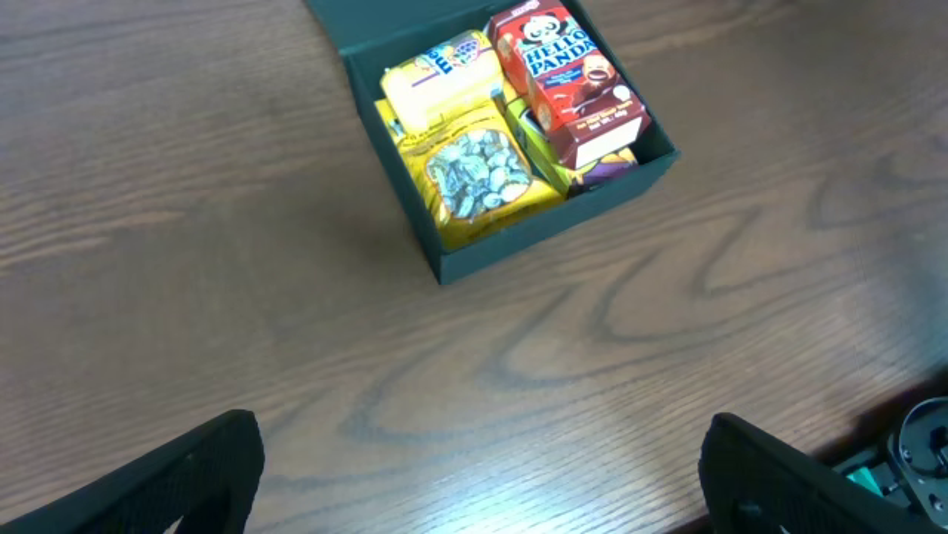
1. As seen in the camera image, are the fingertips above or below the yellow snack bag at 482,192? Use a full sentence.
In the camera image, the fingertips are below the yellow snack bag at 482,192.
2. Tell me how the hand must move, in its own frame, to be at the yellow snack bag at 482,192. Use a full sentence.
Go 0.3 centimeters to the right, 4.4 centimeters down and 30.6 centimeters forward.
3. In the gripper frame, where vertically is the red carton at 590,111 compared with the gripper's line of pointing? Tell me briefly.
Go 2.1 centimeters up.
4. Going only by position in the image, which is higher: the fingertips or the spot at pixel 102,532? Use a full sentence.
The fingertips are higher in the image.
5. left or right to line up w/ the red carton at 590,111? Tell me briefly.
Right, as far as I can tell.
